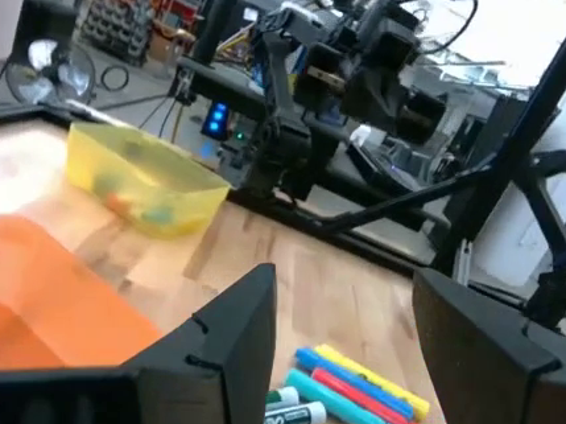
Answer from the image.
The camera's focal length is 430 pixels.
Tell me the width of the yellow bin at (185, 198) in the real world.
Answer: 20 cm
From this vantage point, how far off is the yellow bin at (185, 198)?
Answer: 49 cm
